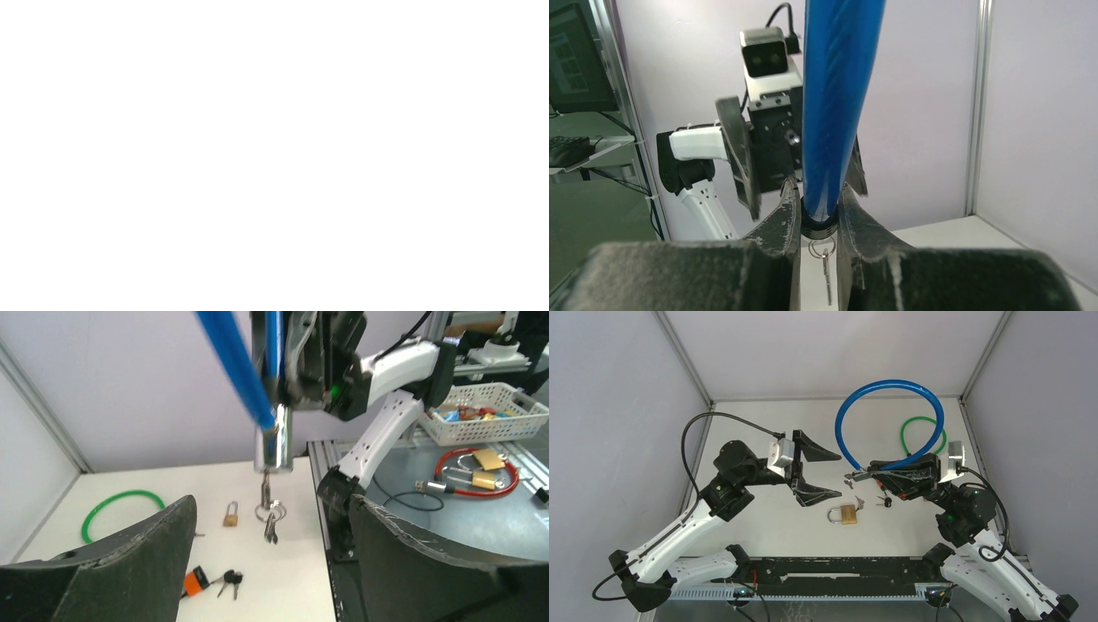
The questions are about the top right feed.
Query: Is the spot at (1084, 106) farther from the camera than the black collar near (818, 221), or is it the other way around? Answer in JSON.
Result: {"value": "spot at (1084, 106)"}
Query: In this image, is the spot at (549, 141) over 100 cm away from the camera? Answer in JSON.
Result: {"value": false}
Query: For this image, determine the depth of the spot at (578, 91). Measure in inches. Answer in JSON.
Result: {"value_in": 24.2}
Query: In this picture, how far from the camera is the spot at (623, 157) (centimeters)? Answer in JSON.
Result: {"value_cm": 73.0}
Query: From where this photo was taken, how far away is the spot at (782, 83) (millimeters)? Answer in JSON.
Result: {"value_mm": 287}
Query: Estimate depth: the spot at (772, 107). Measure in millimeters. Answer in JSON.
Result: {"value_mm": 277}
